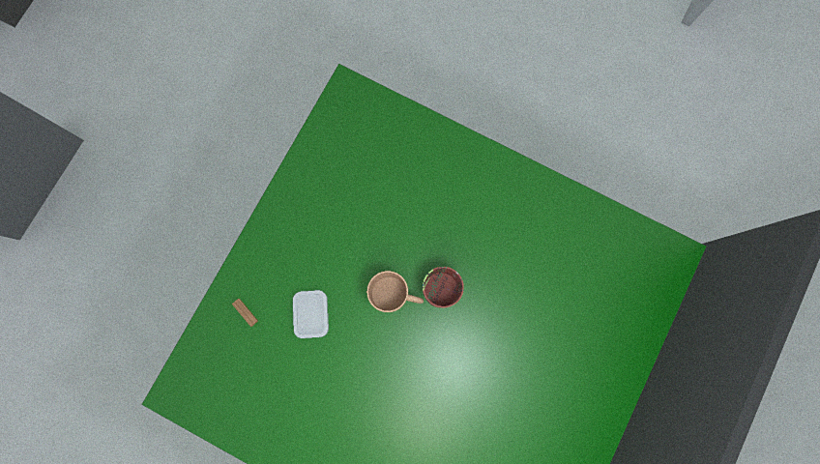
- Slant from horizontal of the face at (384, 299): 0°
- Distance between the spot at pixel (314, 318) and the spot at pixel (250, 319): 13.3 centimetres
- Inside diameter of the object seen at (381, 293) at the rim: 7.6 centimetres
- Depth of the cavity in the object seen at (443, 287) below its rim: 8.4 centimetres
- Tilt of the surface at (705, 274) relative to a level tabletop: 90°
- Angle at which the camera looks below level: 81°
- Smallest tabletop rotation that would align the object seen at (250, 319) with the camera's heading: 42°
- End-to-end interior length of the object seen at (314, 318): 8.2 centimetres
